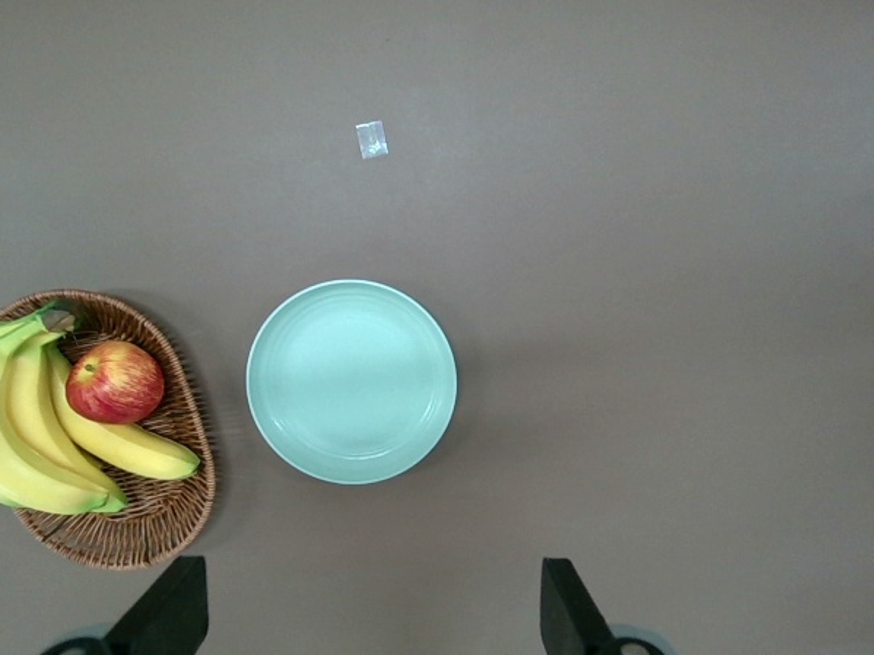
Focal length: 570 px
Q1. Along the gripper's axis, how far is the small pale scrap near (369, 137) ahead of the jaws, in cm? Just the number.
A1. 36.6

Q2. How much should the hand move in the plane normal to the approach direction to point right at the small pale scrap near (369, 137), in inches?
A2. left: 1.1; up: 9.0

